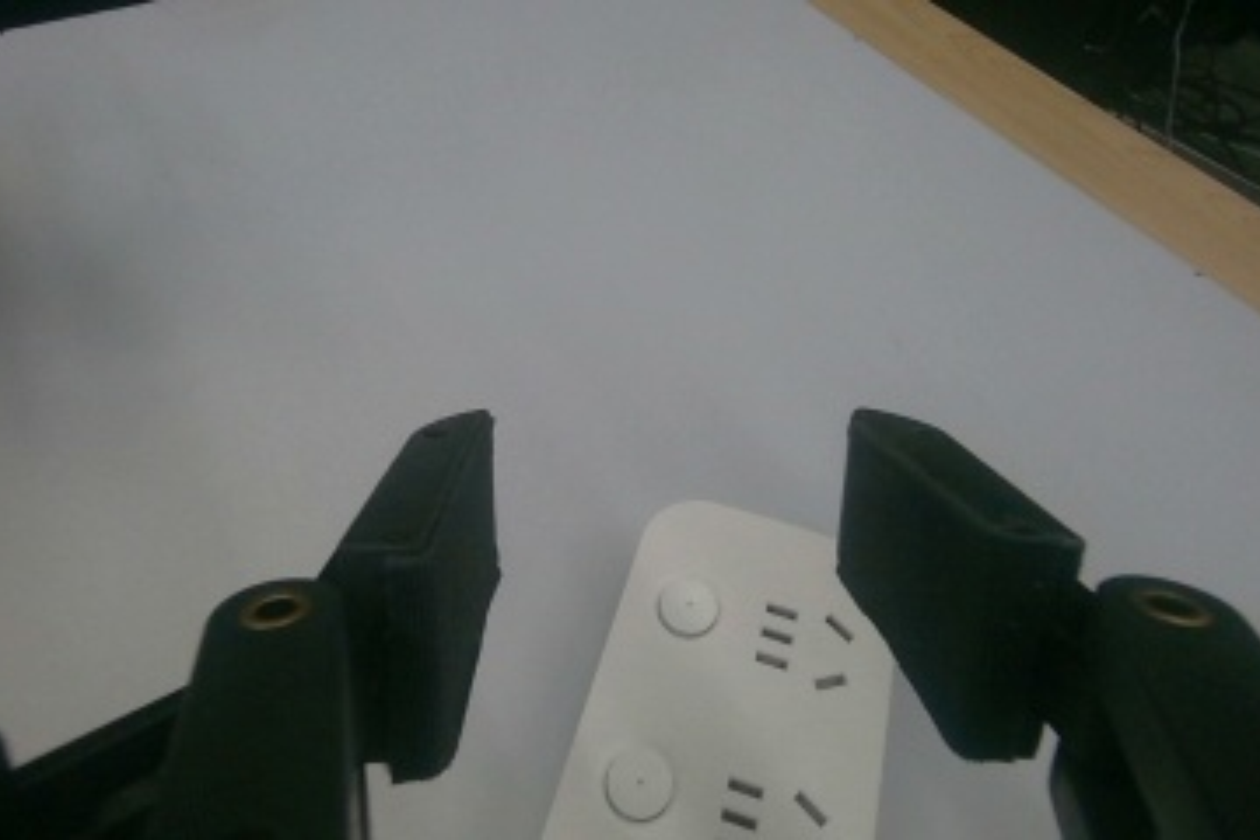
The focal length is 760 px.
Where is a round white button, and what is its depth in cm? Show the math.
Position in the image: (635, 778)
Opposite edges: (607, 785), (673, 785)
Apparent size = 673 - 607 = 66 px
True size ≈ 1.4 cm
Depth = focal length × true size / apparent size = 760 × 1.4 / 66 = 16.1 cm
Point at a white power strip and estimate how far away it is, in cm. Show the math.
Position in the image: (729, 743)
Opposite edges: (599, 667), (887, 701)
Apparent size = √((887 - 599)² + (701 - 667)²) = 290 px
True size ≈ 6.7 cm
Depth = focal length × true size / apparent size = 760 × 6.7 / 290 = 17.6 cm
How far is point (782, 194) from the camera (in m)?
0.327
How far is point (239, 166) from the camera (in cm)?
32.2
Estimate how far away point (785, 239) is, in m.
0.311
